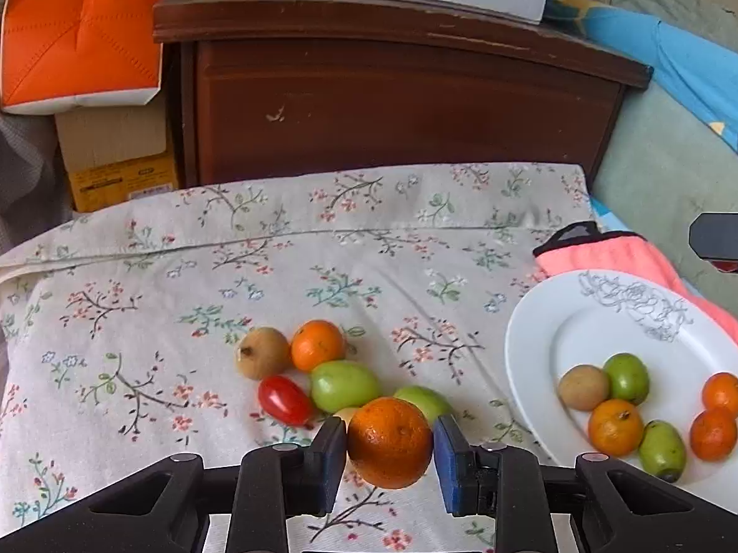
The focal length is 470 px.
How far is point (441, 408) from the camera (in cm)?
22.0
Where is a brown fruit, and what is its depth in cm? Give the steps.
Pixel: (262, 352)
Opposite edges: (235, 361), (289, 343)
Span in pixels = √((289 - 235)² + (361 - 343)²) = 57 px
True span ≈ 3.0 cm
Distance = focal length · true span / span in pixels = 470 · 3.0 / 57 = 24.7 cm
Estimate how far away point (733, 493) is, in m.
0.203
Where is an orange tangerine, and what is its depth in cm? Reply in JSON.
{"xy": [389, 450], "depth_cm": 13.8}
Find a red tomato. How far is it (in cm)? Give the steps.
Pixel: (284, 399)
Opposite edges: (260, 382), (311, 420)
Span in pixels = √((311 - 260)² + (420 - 382)²) = 64 px
True span ≈ 3.2 cm
Distance = focal length · true span / span in pixels = 470 · 3.2 / 64 = 23.5 cm
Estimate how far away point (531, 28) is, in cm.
36.1
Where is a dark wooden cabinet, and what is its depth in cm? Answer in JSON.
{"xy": [393, 109], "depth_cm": 37.3}
